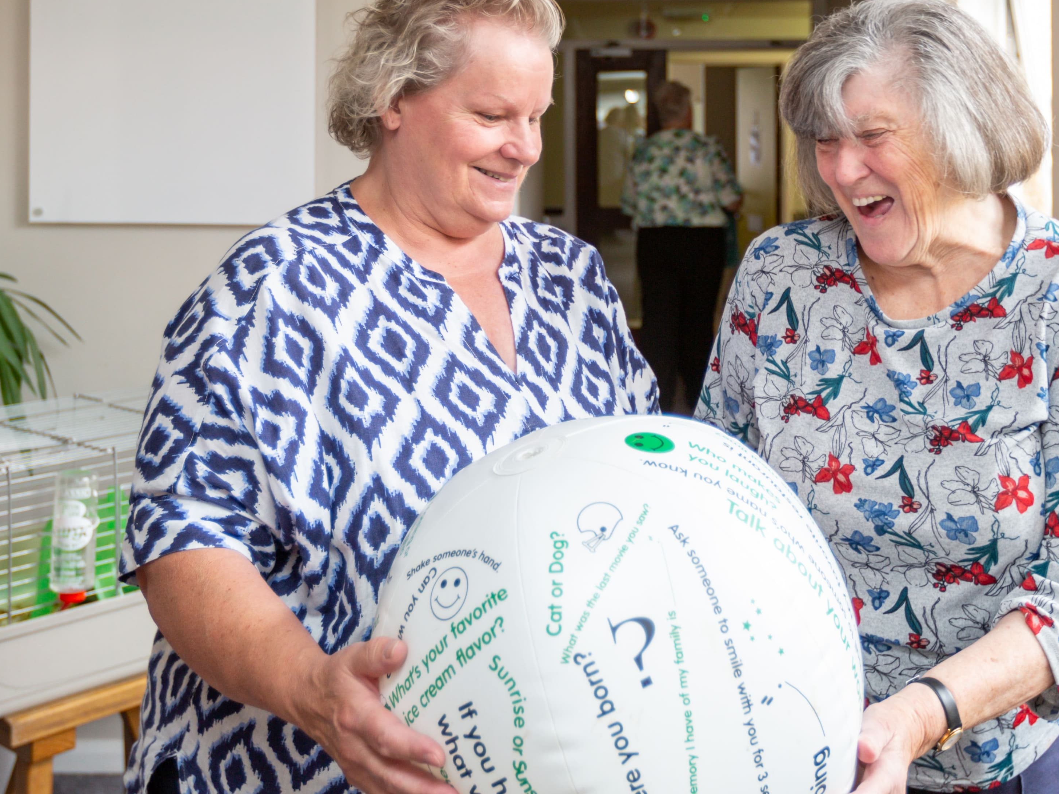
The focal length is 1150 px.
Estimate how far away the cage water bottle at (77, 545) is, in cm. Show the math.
Endpoints: (79, 468), (69, 604)
Real size ≈ 26.2 cm
Apparent size = √((79 - 69)² + (604 - 468)²) = 136 px
Depth = focal length · real size / apparent size = 1150 · 26.2 / 136 = 221.5 cm
